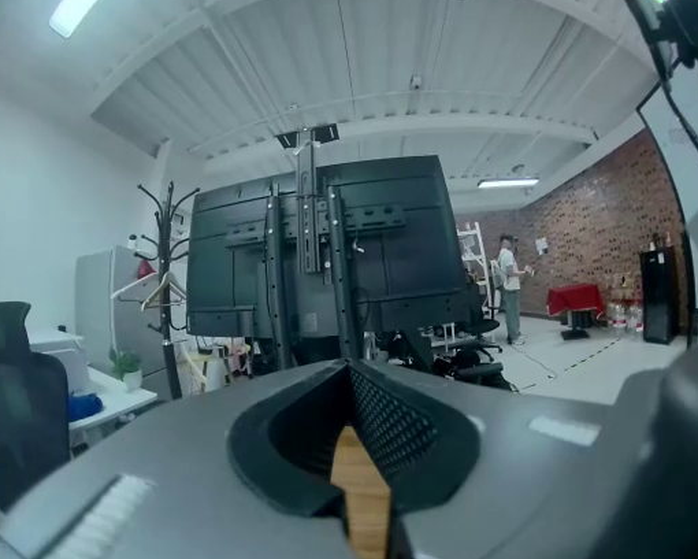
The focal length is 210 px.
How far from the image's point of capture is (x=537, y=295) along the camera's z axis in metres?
3.054

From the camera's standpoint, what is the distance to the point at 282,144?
0.706 meters

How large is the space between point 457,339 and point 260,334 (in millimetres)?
2671

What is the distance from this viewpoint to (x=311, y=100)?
1421 mm

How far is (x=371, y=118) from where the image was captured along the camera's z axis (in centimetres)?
169.9

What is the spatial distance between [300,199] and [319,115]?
162.9cm

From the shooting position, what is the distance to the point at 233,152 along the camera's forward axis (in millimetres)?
1878

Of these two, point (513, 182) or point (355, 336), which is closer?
point (355, 336)

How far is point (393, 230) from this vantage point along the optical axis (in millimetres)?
638

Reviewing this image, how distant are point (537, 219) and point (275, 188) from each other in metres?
4.522

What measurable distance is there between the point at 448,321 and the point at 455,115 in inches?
85.57

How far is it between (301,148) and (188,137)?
1.952 metres

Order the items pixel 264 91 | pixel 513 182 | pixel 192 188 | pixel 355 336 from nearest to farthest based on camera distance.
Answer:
1. pixel 355 336
2. pixel 264 91
3. pixel 192 188
4. pixel 513 182

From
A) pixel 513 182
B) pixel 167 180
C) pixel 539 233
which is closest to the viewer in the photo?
pixel 167 180

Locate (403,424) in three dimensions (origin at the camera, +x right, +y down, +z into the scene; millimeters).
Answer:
(21, 58, 72)

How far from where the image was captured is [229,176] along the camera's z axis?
2.124 meters

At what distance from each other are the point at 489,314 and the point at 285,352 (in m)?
3.036

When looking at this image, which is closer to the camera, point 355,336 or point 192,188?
point 355,336

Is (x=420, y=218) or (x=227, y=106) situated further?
(x=227, y=106)

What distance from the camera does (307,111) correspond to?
5.061 feet

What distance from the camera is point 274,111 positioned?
147.5 centimetres

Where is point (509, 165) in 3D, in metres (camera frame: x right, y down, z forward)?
(2.573, -1.777, 2.480)

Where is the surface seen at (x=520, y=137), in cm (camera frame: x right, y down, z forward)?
(222.7, -178.3, 182.0)
